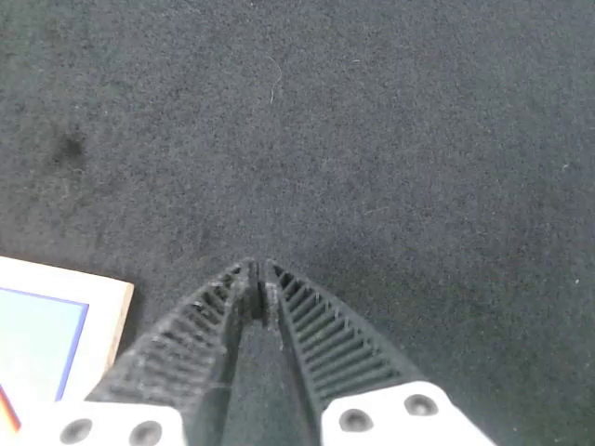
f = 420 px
**Question:** Compute the depth of point x=535, y=192 in camera coordinates. Roughly is fine.
**Answer:** 0.18 meters.

**Question:** Compute the depth of point x=578, y=247 in camera coordinates. Roughly is fine.
**Answer:** 0.17 meters.

**Question:** Compute the depth of point x=335, y=120 in camera coordinates. Roughly is fine.
**Answer:** 0.18 meters.

